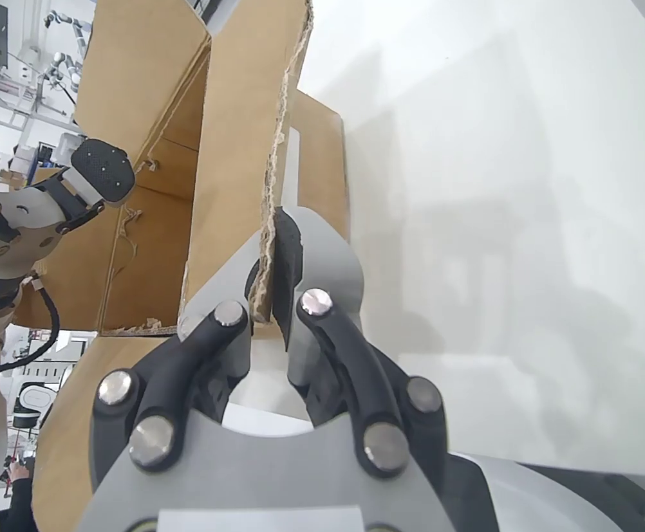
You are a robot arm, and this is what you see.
depth reading for the spot at pixel (69, 219) (mm) = 218
the spot at pixel (578, 396) depth (from camera) (mm) = 176
Distance (the spot at pixel (578, 396), the spot at pixel (539, 56)) (mm) = 209
the spot at pixel (495, 184) z distance from camera (mm) = 216
